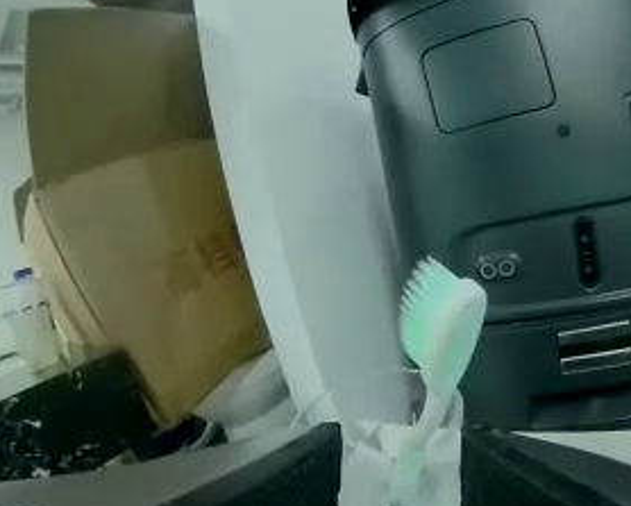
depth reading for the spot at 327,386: 59 cm.
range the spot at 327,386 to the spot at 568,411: 40 cm.
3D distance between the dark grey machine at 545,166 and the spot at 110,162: 70 cm.
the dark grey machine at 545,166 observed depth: 35 cm.
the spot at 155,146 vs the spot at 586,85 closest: The spot at 586,85.
